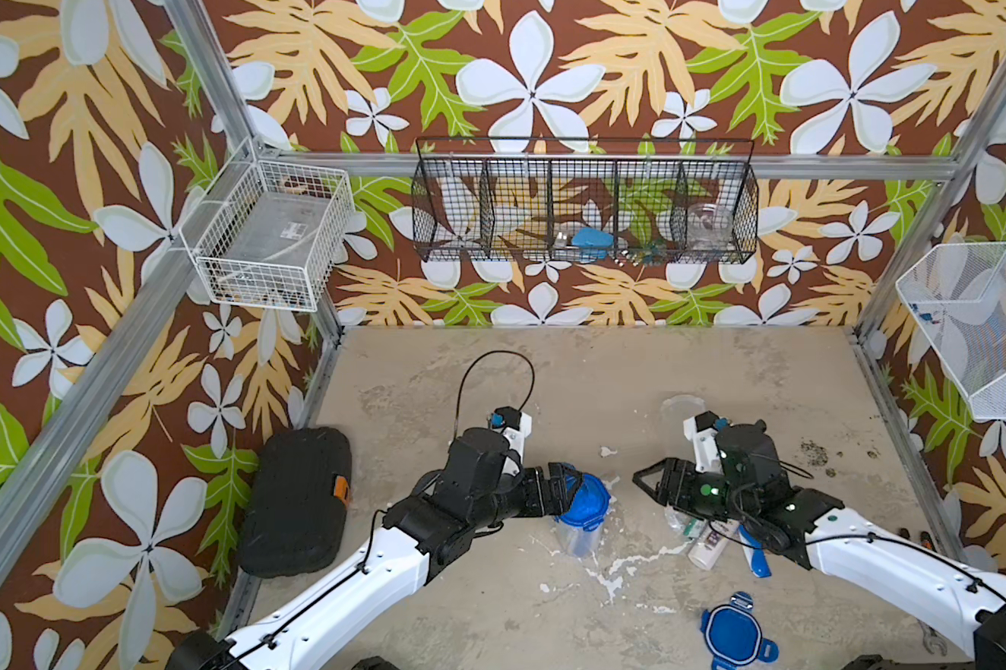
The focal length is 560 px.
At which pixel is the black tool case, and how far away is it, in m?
(298, 500), 0.900 m
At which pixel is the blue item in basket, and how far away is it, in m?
(593, 240), 0.960 m
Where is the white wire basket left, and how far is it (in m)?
(267, 234), 0.868 m
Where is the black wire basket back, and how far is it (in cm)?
(514, 199), 101.6 cm
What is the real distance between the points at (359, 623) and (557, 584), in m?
0.42
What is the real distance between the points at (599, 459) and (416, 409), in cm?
37.3
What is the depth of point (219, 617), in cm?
87.8
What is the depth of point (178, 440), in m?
0.78
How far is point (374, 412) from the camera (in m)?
1.09
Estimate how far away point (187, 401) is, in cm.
80.5
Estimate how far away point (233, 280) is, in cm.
78.1
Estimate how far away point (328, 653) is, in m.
0.48
